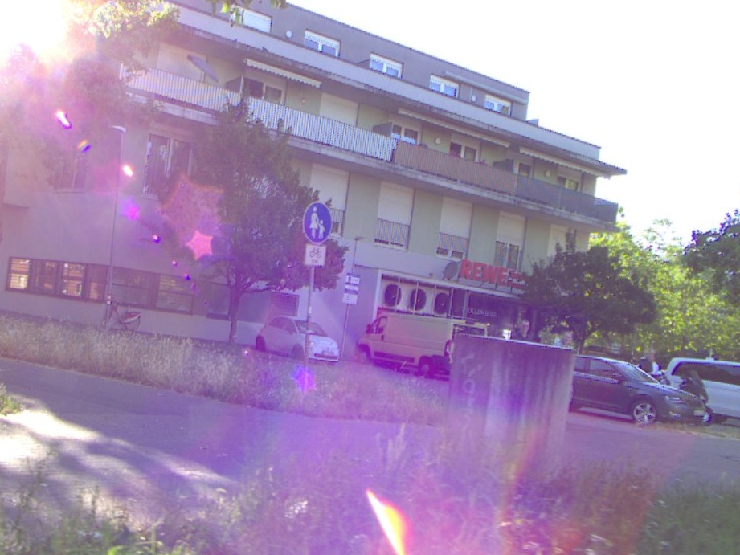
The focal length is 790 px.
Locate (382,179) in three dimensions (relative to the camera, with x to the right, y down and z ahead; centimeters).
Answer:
(46, -418, 3634)

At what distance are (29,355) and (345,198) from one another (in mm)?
23336

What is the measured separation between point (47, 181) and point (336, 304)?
13327mm

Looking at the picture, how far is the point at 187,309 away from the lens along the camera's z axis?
30634 millimetres

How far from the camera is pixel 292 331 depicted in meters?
29.9

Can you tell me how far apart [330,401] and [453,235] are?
28220 millimetres

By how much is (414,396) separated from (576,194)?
3155cm

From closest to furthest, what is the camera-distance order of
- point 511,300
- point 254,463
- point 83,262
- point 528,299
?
point 254,463 < point 83,262 < point 528,299 < point 511,300

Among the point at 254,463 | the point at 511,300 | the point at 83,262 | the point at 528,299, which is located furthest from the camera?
the point at 511,300

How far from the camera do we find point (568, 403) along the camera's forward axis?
6855 millimetres

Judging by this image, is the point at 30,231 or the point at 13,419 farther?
the point at 30,231

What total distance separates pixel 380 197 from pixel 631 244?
28.5 meters

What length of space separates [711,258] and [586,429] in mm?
20642

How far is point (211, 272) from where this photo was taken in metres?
31.2

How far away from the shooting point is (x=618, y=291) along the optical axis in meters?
38.0

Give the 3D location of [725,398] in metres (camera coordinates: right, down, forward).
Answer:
(10.41, 3.55, 26.02)

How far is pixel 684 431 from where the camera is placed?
18823 millimetres

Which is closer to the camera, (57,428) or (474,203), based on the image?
(57,428)

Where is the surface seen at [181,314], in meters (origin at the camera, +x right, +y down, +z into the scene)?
(-7.34, 1.36, 30.36)

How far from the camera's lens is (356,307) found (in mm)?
35240

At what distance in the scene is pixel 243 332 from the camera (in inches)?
1268

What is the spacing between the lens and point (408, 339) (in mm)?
30709

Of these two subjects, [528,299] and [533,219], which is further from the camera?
[533,219]
